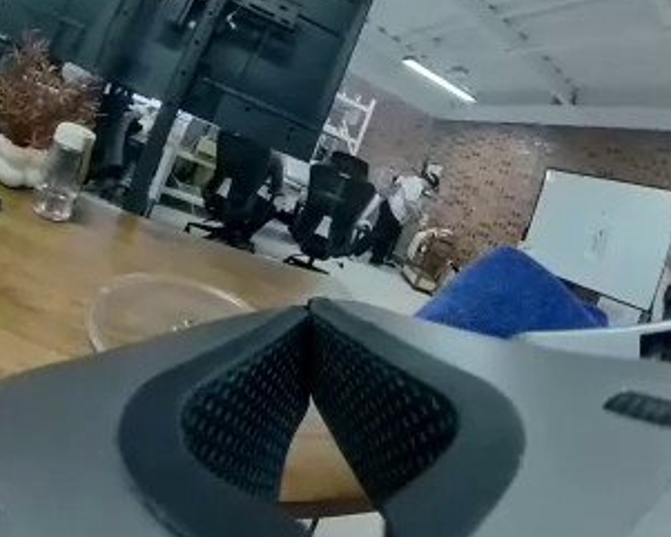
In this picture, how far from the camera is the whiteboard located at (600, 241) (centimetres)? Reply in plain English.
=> Looking through the camera, the whiteboard located at (600, 241) is about 254 cm away.
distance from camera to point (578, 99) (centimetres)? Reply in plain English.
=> In camera coordinates, point (578, 99) has a depth of 340 cm.
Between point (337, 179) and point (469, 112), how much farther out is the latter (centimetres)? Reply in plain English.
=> Relative to the camera, point (469, 112) is deeper than point (337, 179) by 194 cm.
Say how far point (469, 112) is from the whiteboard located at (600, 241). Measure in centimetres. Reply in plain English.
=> The Euclidean distance from point (469, 112) to the whiteboard located at (600, 241) measures 291 cm.
